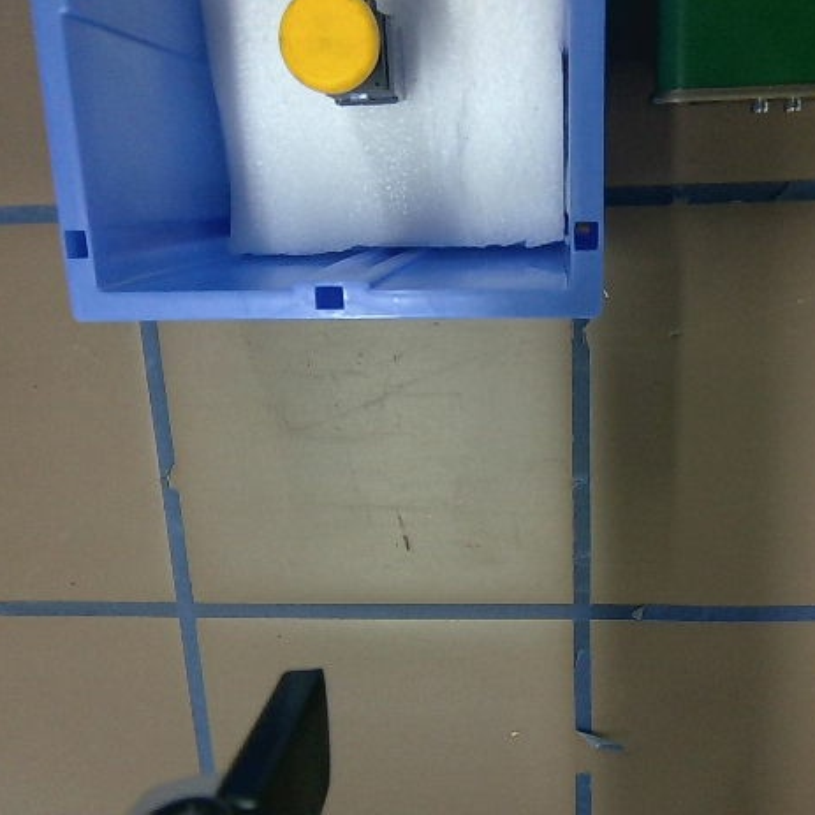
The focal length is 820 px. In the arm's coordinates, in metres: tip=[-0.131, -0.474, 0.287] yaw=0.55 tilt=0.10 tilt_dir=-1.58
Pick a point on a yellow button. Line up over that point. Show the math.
Yellow button: at (328, 32)
Spot straight below the gripper: (562, 392)
Gap right in the picture ≈ -0.088 m
Gap up in the picture ≈ 0.163 m
Picture right, in the arm's axes = (cos(yaw), sin(yaw)) = (cos(0.55), sin(0.55)) = (0.853, 0.523)
Picture up, in the arm's axes = (-sin(yaw), cos(yaw)) = (-0.523, 0.853)
Move = gap right · picture right + gap up · picture up = -0.088 · (0.853, 0.523) + 0.163 · (-0.523, 0.853) = (-0.160, 0.093) m
Target = tip + move = (-0.131, -0.474) + (-0.160, 0.093) = (-0.291, -0.381) m
Length of the move = √((-0.160)² + 0.093²) = 0.185 m
Lined up before the move (within 0.02 m)? 0.185 ≥ 0.02, so no
